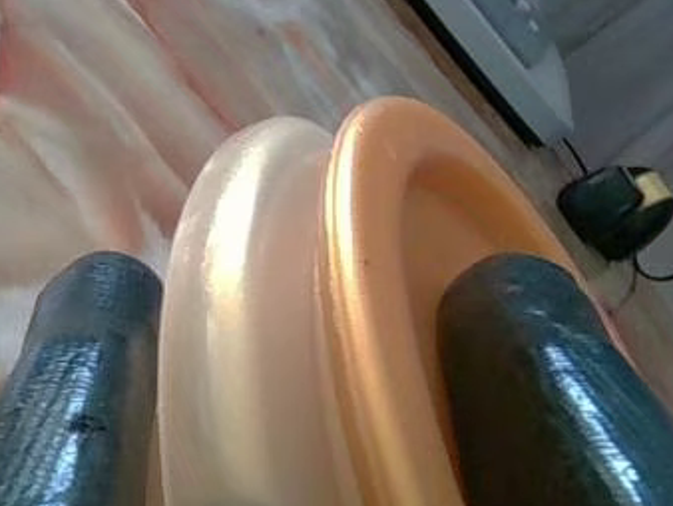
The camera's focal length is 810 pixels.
Depth reading at the spot at pixel (628, 152)? Use millimeters. Just the number.
759
Depth reading at the spot at pixel (480, 501)? Use millimeters. Just the number.
81
Depth reading at the spot at pixel (421, 122)? Use millimeters. Just the number.
128
Depth reading at the spot at pixel (198, 363)? Use millimeters. Just the number.
82
Depth reading at the spot at pixel (281, 403)? Use millimeters. Just the number.
79
Depth reading at the spot at pixel (261, 265)? Use millimeters. Just the number.
90
